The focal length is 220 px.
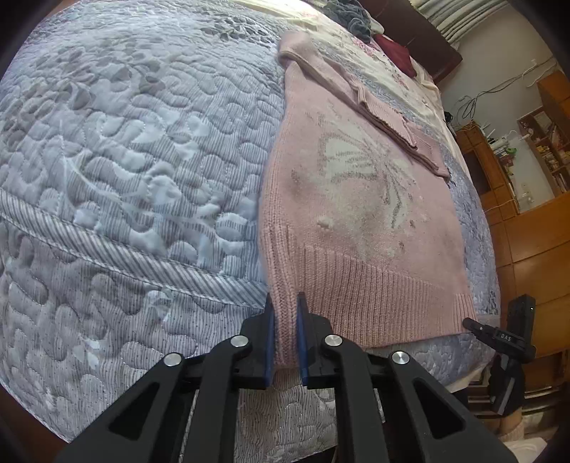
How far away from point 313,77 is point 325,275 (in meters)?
0.321

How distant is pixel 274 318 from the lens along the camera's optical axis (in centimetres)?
9.8

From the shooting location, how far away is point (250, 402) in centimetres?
11.0

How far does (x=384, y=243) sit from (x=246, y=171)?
0.153 m

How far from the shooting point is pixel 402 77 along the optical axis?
74.8cm

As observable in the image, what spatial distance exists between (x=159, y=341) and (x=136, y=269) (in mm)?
43

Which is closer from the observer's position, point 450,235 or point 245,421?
point 245,421

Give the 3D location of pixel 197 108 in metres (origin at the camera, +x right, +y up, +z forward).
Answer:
(-0.071, 0.109, 0.142)

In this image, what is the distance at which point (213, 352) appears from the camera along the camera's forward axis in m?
0.068

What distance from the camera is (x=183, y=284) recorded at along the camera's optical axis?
0.118 m

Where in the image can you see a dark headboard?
[410, 39]

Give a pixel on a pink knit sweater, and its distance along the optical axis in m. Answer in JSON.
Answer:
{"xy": [360, 221], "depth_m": 0.190}

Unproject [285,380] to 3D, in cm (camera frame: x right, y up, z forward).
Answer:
(0.0, -9.4, 12.8)

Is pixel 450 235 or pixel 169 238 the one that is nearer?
pixel 169 238

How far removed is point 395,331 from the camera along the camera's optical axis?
190 mm

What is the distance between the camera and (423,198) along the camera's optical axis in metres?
0.325

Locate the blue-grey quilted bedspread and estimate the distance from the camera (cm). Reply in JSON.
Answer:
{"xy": [125, 160], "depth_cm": 10.3}

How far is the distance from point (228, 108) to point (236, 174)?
0.070 m

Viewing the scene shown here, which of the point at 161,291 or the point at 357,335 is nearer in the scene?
the point at 161,291

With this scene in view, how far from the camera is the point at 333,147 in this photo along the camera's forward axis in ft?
0.679
